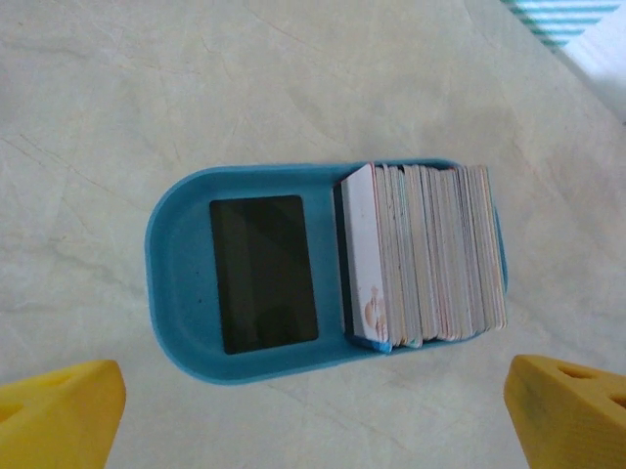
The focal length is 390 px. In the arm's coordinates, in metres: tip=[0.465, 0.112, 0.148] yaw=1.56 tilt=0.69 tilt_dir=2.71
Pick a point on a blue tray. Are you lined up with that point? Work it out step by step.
Blue tray: pixel (181, 273)
Going straight down, the gripper lands at: (240, 335)
Offset right in the image ≈ -0.032 m
Offset up in the image ≈ 0.034 m
Image right, in the arm's axes = (cos(yaw), sin(yaw)) = (cos(1.56), sin(1.56)) = (0.011, 1.000)
Image up, in the arm's axes = (-sin(yaw), cos(yaw)) = (-1.000, 0.011)
Move = offset right · image right + offset up · image up = -0.032 · (0.011, 1.000) + 0.034 · (-1.000, 0.011) = (-0.034, -0.032) m
New position = tip + move = (0.465, 0.112) + (-0.034, -0.032) = (0.431, 0.080) m
Distance to move = √((-0.034)² + (-0.032)²) = 0.047 m
Lined up (within 0.02 m)? 0.047 ≥ 0.02, so no
